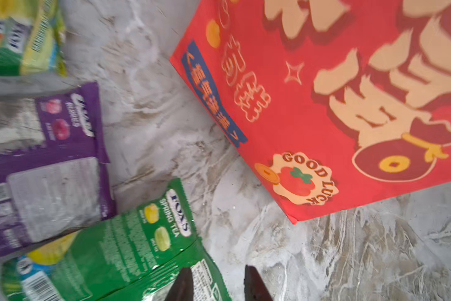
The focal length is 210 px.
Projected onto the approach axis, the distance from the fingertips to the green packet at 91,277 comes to 4.0 centimeters.
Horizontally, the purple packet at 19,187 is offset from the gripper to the left.
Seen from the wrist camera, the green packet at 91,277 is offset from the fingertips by 9.8 centimeters left.
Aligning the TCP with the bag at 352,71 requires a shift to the right.
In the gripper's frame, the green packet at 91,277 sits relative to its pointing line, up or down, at 5.8 centimeters down.
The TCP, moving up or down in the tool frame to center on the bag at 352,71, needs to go 7.7 centimeters up.
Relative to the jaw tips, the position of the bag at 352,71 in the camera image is higher.
